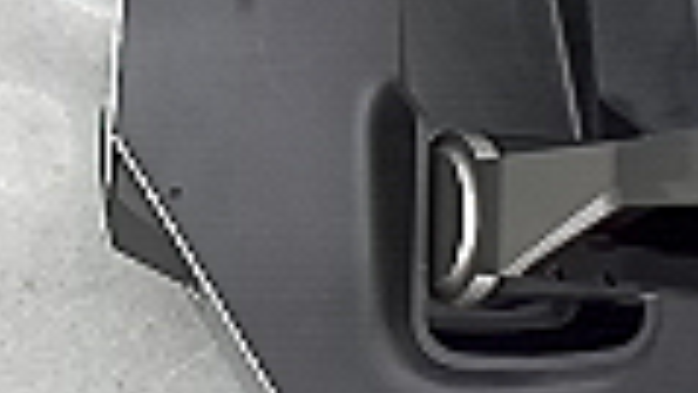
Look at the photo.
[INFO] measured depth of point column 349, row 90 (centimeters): 44
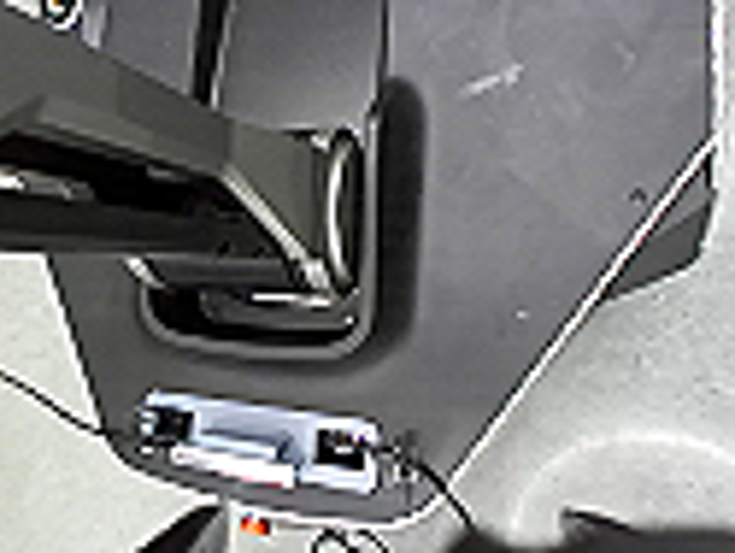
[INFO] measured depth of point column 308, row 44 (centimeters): 50
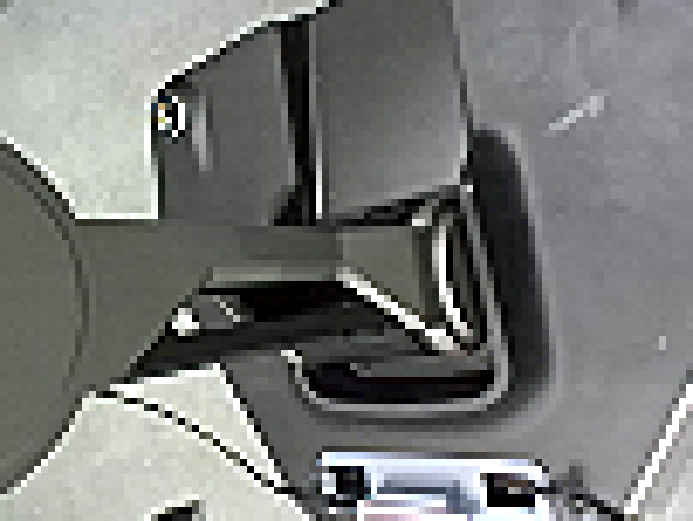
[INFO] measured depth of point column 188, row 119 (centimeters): 73
